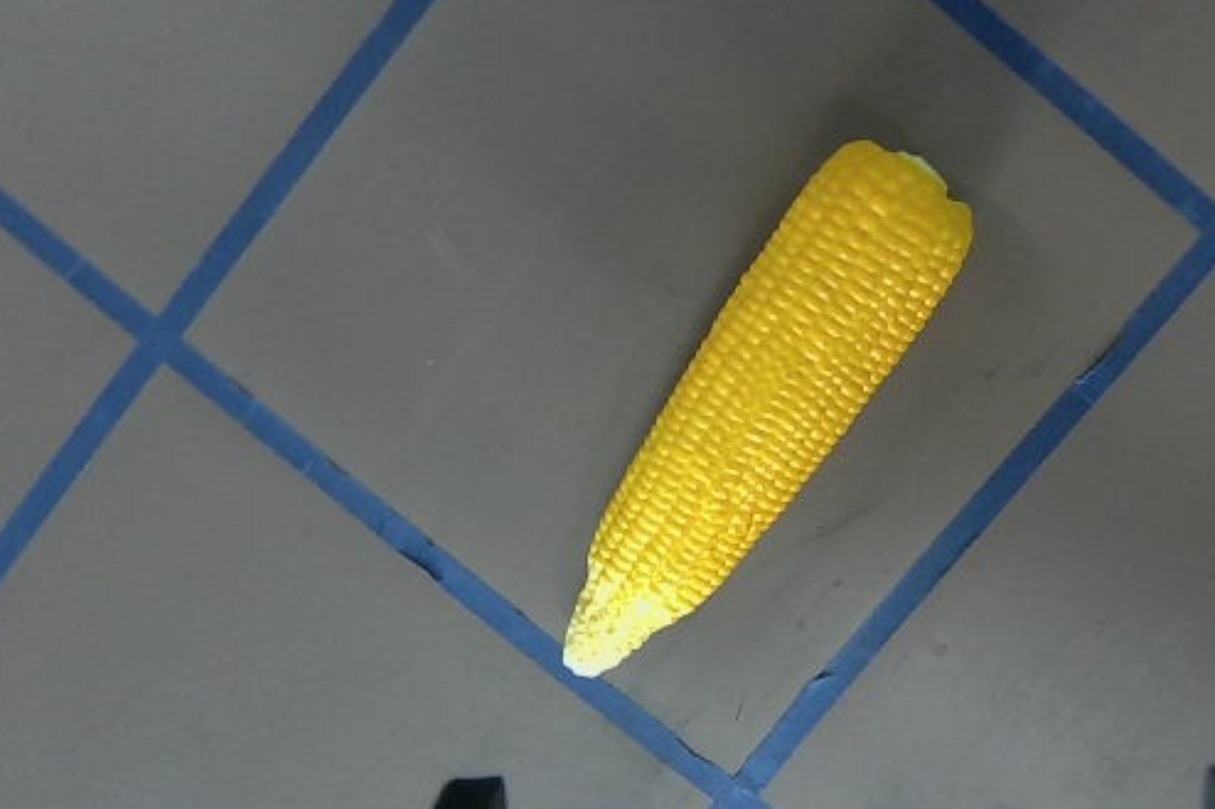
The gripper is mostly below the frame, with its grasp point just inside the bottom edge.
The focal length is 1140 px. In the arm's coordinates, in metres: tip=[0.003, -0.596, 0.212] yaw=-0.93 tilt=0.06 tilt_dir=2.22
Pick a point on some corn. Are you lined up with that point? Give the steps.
Corn: pixel (866, 249)
Spot straight below the gripper: (833, 501)
Gap right in the image: about 0.009 m
Gap up in the image: about 0.079 m
Image right, in the arm's axes = (cos(yaw), sin(yaw)) = (cos(-0.93), sin(-0.93)) = (0.598, -0.802)
Image up, in the arm's axes = (-sin(yaw), cos(yaw)) = (0.802, 0.598)
Move = gap right * image right + gap up * image up = 0.009 * (0.598, -0.802) + 0.079 * (0.802, 0.598) = (0.069, 0.040) m
Goal = tip + move = (0.003, -0.596) + (0.069, 0.040) = (0.072, -0.556) m
Length of the move = sqrt(0.069^2 + 0.040^2) = 0.080 m
Lined up (within 0.02 m)? 0.080 >= 0.02, so no
